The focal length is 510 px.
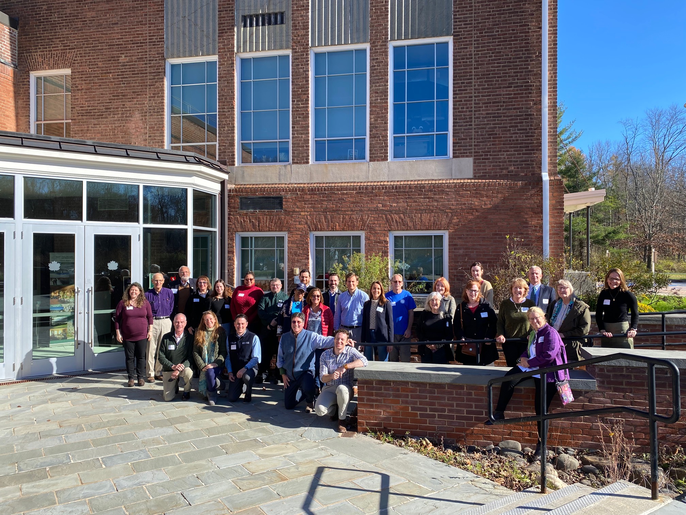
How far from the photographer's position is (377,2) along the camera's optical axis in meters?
11.5

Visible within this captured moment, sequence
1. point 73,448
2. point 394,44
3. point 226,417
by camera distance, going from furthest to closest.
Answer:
1. point 394,44
2. point 226,417
3. point 73,448

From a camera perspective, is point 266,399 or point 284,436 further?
point 266,399

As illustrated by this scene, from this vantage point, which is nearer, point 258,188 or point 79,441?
point 79,441

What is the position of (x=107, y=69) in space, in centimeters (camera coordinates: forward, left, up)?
(1264, 585, 465)

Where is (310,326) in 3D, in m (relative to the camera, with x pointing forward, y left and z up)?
(7.41, 0.48, -1.00)

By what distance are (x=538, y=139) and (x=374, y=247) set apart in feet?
13.7

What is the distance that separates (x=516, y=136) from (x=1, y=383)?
1055cm

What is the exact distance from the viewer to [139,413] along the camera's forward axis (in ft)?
21.5

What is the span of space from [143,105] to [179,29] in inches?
79.3

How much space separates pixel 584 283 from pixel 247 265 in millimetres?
7401

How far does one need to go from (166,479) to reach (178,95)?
10.3m

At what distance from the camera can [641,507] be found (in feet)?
11.6

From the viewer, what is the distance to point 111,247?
9.20m

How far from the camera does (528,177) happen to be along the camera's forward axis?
10.8 m

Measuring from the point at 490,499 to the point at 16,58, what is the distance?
48.6 ft

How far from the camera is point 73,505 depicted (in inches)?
163

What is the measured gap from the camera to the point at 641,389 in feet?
18.3

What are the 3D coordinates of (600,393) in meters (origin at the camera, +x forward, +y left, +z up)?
(5.62, -2.83, -1.50)

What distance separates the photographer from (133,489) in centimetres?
440

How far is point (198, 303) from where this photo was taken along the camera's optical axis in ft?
27.7

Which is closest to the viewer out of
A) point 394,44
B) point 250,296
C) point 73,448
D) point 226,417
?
point 73,448

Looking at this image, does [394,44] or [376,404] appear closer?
[376,404]
